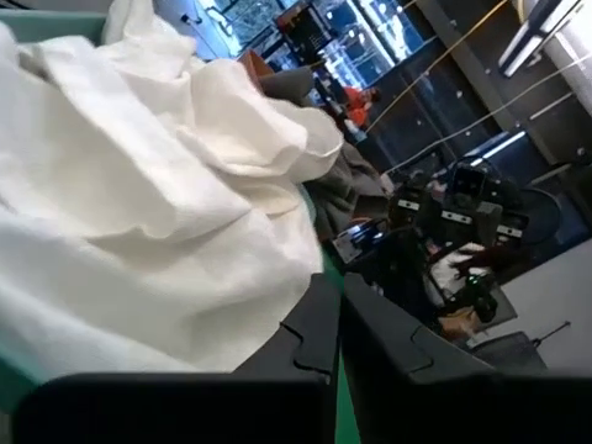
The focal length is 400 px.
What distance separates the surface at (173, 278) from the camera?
about 0.114 meters
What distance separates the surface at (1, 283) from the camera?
about 0.090 meters
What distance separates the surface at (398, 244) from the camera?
about 0.752 meters
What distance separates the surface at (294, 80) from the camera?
about 0.502 meters
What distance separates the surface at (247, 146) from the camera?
about 0.189 meters
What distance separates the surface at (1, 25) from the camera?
about 0.114 meters
